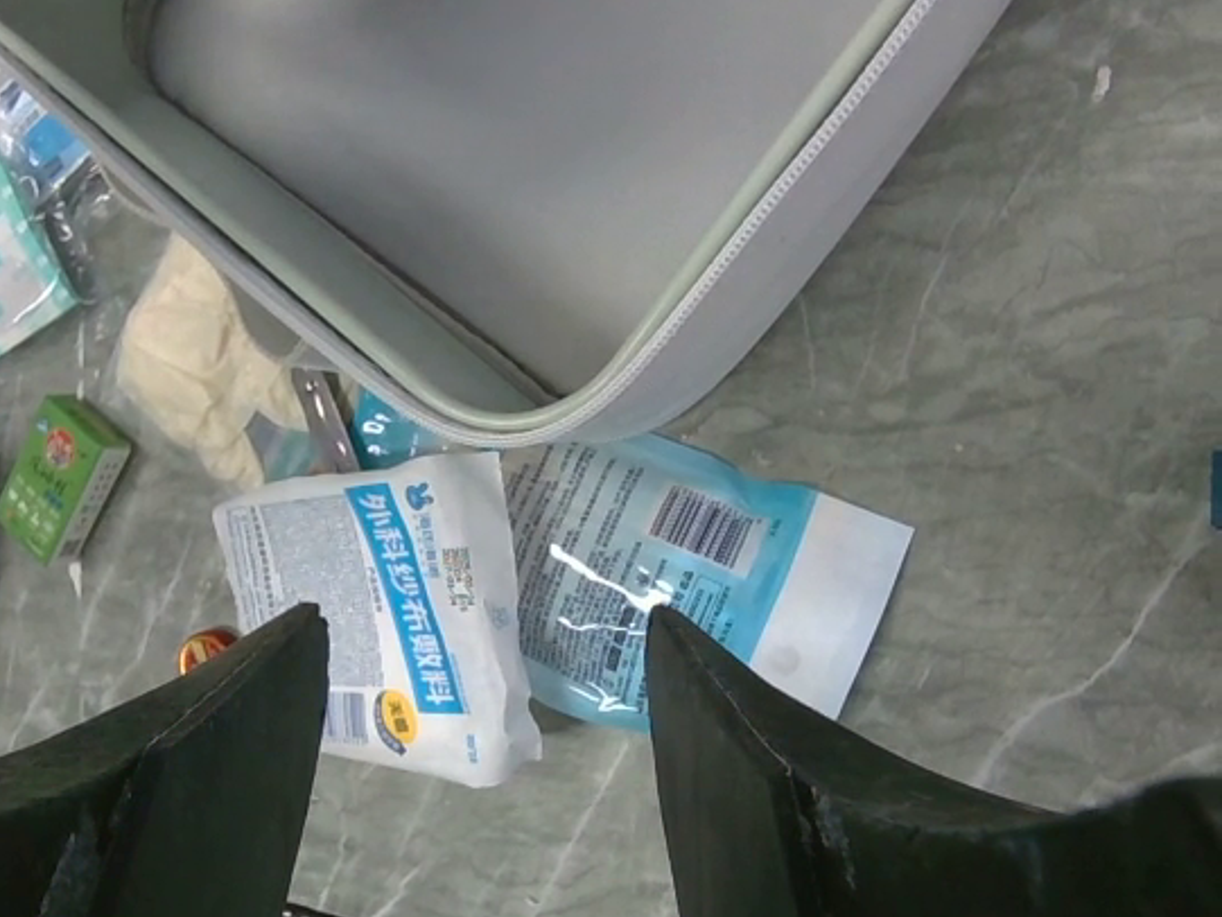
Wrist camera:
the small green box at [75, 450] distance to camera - 32.9 centimetres.
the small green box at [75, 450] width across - 3.8 centimetres.
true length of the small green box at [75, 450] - 6.1 centimetres.
